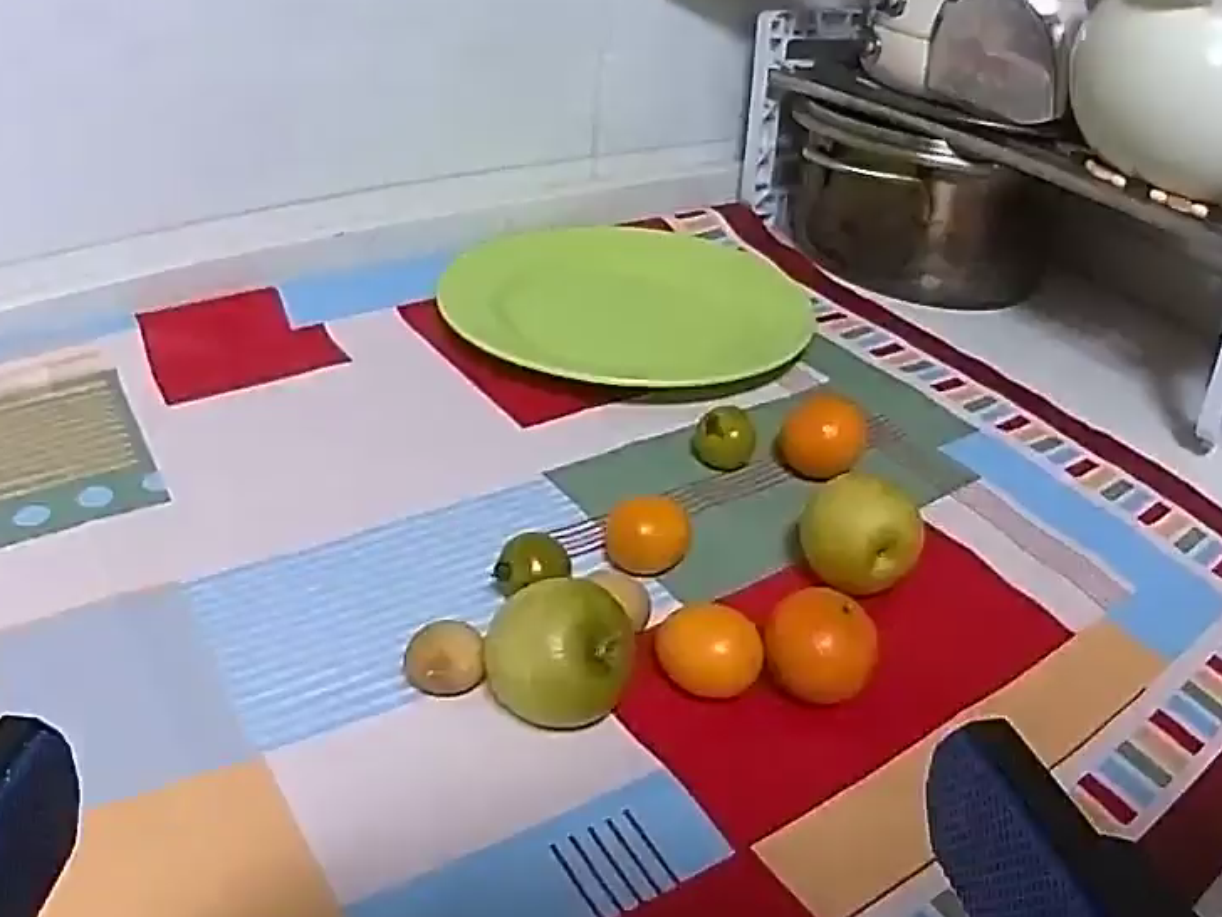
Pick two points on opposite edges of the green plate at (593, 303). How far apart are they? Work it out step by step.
Physical span ≈ 22.1 cm
Opposite edges: (438, 308), (809, 308)
Span in the image = 809 − 438 = 371 px
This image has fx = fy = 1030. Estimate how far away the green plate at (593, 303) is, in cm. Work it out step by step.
Depth = focal length × physical span ÷ span in the image = 1030 × 22.1 ÷ 371 = 61.4 cm
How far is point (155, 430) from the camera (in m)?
0.50
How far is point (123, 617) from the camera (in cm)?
38.1
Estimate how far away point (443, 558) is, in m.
0.42
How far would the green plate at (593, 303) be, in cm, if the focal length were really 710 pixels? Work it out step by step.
Depth = focal length × physical span ÷ span in the image = 710 × 22.1 ÷ 371 = 42.3 cm
